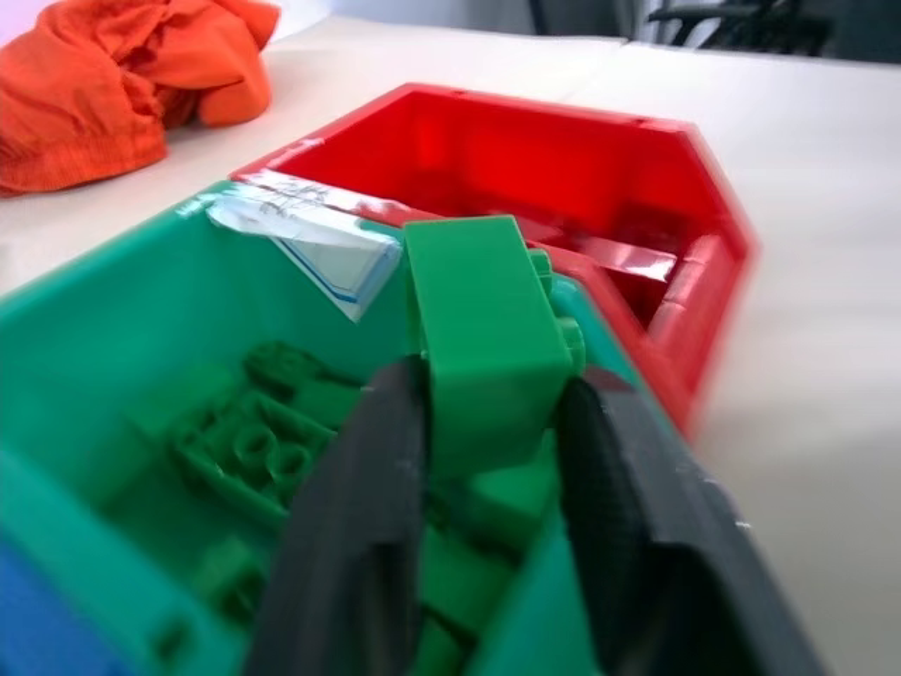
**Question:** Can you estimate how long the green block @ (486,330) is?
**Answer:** The span of the green block @ (486,330) along its longest direction is 1.8 inches.

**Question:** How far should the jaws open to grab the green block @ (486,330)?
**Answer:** The green block @ (486,330) is roughly 0.8 inches across.

